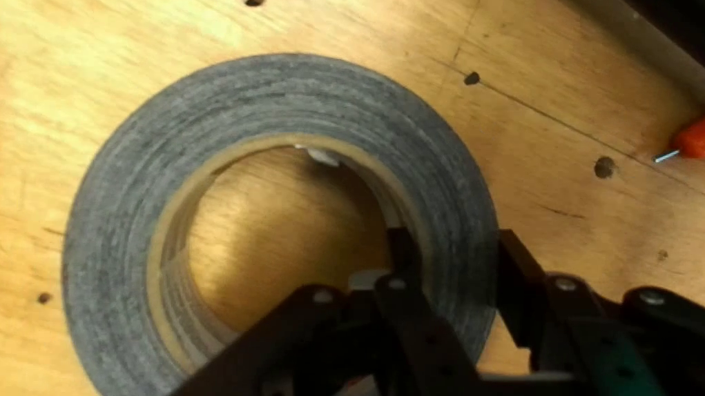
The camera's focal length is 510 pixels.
What depth would a depth sensor at the camera report for point column 507, row 6?
a. 20.2 centimeters b. 33.6 centimeters

a

What depth would a depth sensor at the camera report for point column 250, row 254?
a. 41.8 centimeters b. 19.4 centimeters c. 9.0 centimeters d. 90.1 centimeters

b

What depth would a depth sensor at the camera report for point column 389, row 16?
a. 19.5 centimeters b. 3.9 centimeters c. 6.7 centimeters d. 11.4 centimeters

a

